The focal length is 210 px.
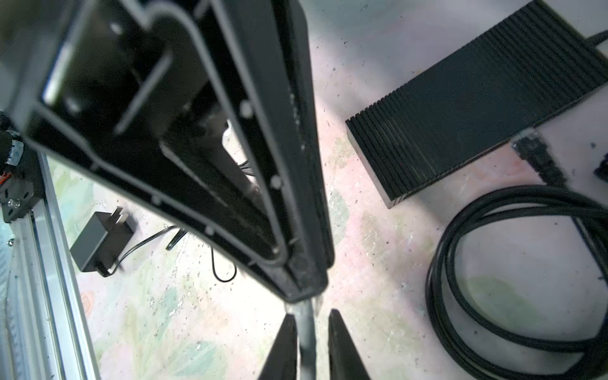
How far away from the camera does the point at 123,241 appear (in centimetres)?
23.5

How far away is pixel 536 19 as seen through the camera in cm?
13.6

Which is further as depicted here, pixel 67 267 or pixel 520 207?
pixel 67 267

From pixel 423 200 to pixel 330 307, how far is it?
0.105 m

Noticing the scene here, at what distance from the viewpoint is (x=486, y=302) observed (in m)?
0.141

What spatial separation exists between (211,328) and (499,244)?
237mm

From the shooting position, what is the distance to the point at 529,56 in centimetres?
13.5

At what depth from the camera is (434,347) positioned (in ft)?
0.474

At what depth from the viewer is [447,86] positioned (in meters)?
0.146

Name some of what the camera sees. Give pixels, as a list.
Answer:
- grey cable [307, 342]

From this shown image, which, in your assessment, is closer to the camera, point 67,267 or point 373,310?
point 373,310

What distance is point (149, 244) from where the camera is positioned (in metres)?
0.232

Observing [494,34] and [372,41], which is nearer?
[494,34]

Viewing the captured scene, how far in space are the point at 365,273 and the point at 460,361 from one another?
7.5cm

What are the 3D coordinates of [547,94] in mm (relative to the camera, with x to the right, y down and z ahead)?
(143, -59, 129)

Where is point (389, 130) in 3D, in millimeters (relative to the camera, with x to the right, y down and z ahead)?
(57, -45, 153)

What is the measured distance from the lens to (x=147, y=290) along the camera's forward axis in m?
0.223

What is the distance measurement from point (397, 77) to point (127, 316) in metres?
0.344
